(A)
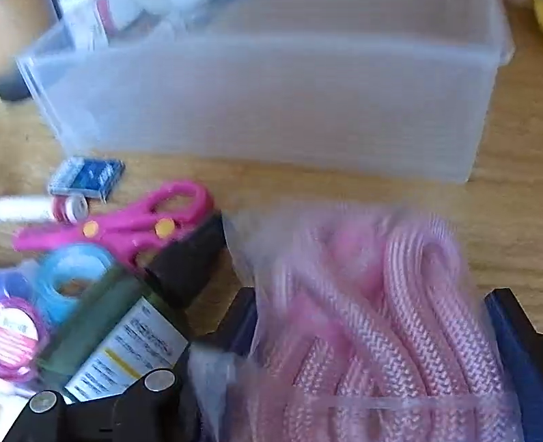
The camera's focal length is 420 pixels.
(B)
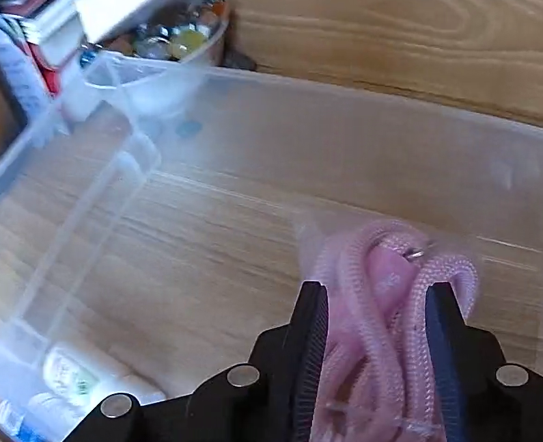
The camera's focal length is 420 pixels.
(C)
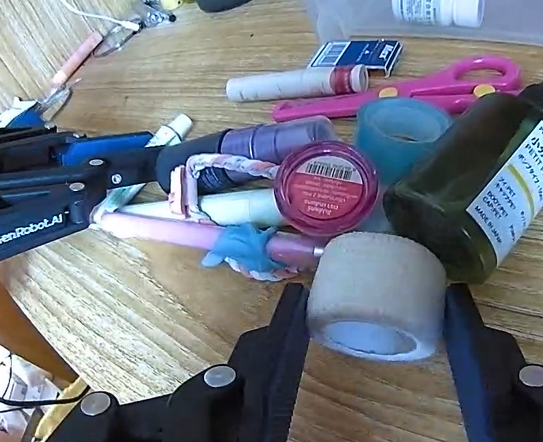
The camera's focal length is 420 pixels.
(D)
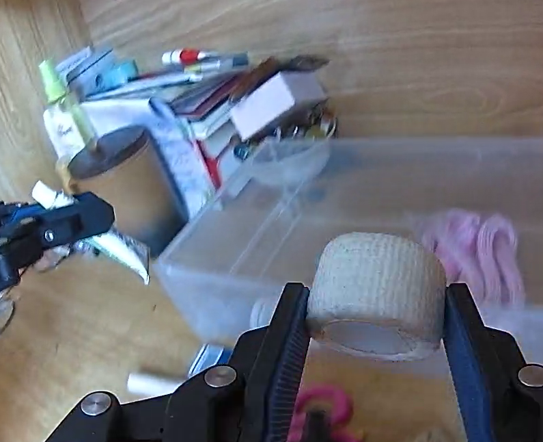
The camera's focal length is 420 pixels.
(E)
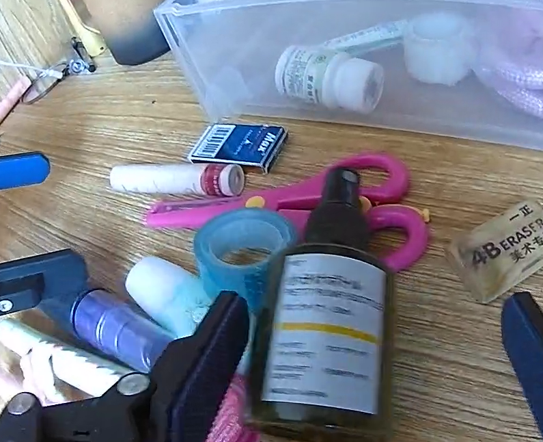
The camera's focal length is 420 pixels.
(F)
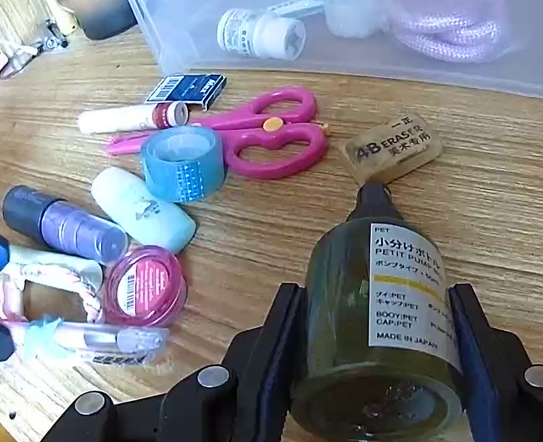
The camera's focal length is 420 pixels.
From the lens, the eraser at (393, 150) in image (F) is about 16.7 cm away.
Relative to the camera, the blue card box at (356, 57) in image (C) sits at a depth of 21.7 cm.
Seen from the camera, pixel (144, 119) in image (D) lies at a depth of 39.9 cm.
